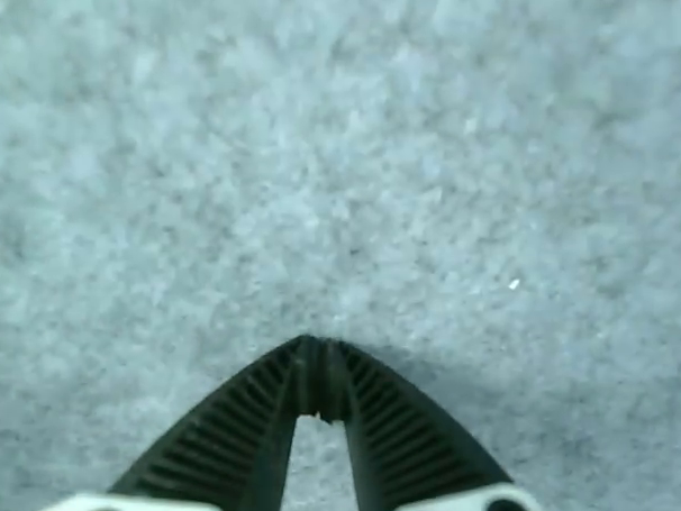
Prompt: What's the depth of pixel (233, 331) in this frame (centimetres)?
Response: 11.3

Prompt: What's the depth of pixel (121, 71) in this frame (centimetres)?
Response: 8.5

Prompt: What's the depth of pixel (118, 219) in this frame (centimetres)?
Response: 9.9

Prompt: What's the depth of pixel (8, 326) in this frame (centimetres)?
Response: 11.2

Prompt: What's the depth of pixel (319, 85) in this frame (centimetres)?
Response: 8.5

